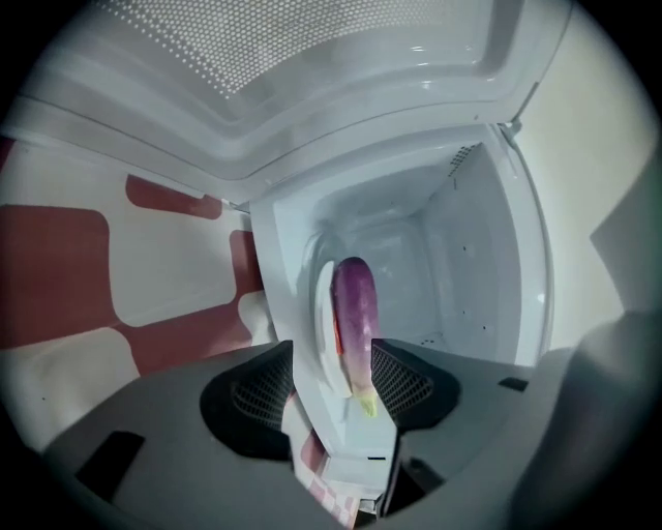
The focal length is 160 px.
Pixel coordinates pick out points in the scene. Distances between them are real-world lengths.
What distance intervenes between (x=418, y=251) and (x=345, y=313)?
0.26 m

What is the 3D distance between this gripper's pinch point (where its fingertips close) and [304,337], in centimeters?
4.0

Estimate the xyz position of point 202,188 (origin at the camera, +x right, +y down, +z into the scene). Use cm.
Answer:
(-9.6, -5.6, 8.9)

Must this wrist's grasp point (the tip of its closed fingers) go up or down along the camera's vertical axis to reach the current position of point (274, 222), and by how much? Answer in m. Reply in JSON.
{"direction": "up", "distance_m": 0.089}

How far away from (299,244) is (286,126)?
0.10 m

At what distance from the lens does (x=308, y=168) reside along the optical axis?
0.10 meters

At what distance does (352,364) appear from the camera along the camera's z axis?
0.456 feet

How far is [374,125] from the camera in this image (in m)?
0.07

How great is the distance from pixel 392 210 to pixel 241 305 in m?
0.29

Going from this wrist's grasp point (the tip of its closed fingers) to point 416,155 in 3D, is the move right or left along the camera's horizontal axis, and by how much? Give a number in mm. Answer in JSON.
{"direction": "right", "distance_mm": 56}

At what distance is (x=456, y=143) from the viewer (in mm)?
80

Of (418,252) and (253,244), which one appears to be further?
(418,252)

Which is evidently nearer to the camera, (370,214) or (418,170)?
(418,170)

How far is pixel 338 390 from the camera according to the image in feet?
0.42

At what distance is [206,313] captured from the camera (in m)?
0.09

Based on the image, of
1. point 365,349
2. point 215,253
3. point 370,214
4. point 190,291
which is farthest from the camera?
point 370,214

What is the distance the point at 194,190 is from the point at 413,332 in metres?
0.43

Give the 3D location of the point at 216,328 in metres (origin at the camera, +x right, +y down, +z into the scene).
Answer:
(-0.087, 0.049, 0.098)

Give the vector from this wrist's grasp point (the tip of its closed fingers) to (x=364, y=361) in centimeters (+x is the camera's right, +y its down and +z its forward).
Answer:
(2.5, 4.5, 3.1)

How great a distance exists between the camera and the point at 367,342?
5.51 inches

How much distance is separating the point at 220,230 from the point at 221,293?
2.22 inches

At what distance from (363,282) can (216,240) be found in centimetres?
13.8

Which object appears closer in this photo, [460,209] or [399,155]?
[399,155]

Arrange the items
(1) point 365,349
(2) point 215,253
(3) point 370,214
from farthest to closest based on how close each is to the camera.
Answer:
(3) point 370,214, (1) point 365,349, (2) point 215,253

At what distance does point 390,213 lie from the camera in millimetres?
300

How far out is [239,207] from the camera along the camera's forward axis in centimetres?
12.4

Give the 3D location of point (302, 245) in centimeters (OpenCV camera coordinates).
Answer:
(-3.1, -1.9, 16.3)
